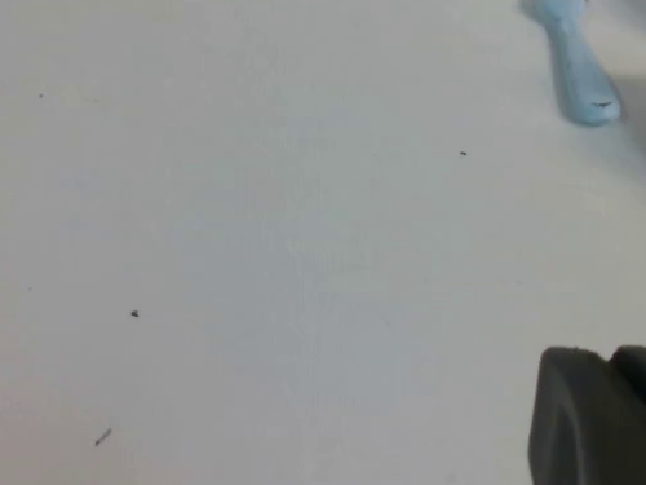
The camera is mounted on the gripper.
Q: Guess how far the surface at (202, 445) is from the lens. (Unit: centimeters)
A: 25.3 cm
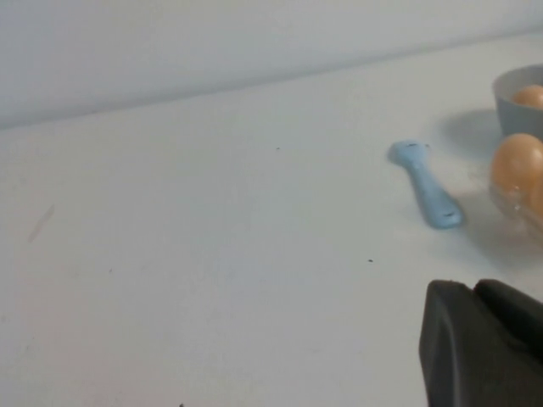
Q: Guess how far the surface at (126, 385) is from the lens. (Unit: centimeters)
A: 32.8 cm
